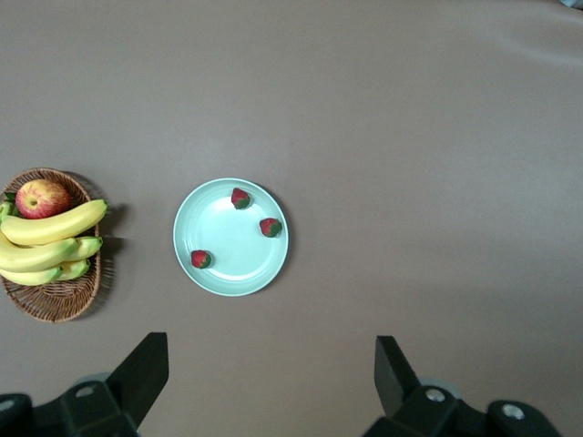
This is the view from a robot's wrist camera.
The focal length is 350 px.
Question: Sideways, where's the small red strawberry seen at (270, 227) compared to the fingertips, in cm? Roughly is fine. Answer in JSON. Use signs: + is left.
Answer: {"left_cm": 3}

Question: Suppose you drive the end effector forward by 22 cm. Would you still come up short of the small red strawberry seen at (270, 227)? Answer in JSON.
Answer: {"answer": true}

Question: Robot, how far up or down in your own frame do you need to shift to line up with the small red strawberry seen at (270, 227), in cm? Roughly is fine. Answer in JSON. Count up as positive.
Answer: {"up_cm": 2}

